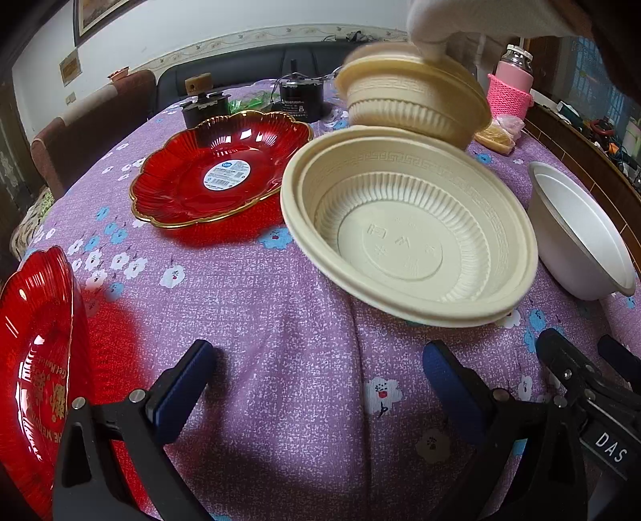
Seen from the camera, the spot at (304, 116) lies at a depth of ten inches.
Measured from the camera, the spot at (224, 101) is nine inches away.
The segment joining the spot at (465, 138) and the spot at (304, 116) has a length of eight inches.
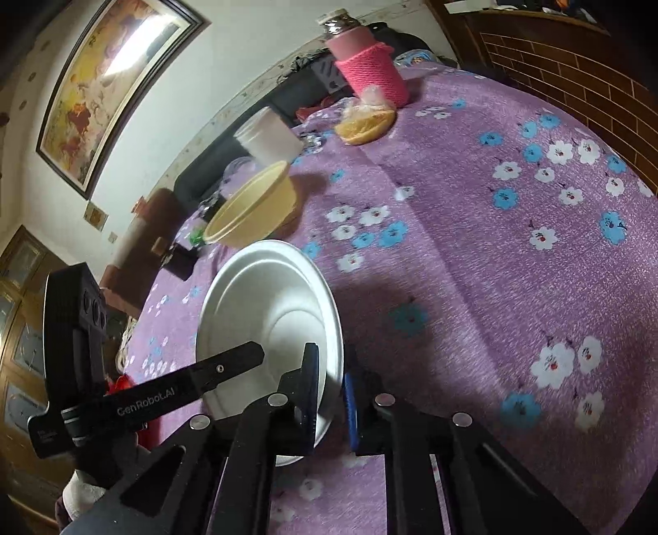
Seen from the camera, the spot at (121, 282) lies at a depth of forty-four inches.
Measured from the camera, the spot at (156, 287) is twenty-two inches away.
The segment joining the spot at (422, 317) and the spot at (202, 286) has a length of thirteen inches.
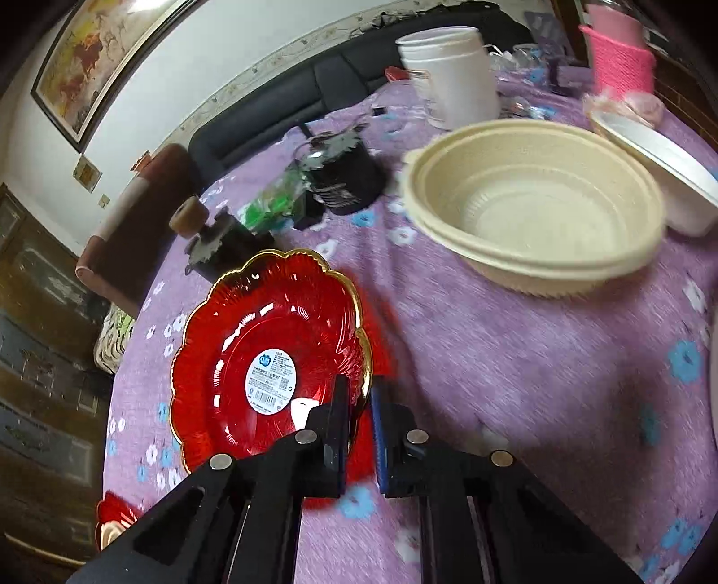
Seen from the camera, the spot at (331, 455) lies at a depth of three inches.
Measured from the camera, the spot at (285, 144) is fifteen inches away.
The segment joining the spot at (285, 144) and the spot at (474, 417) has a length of eighteen inches.
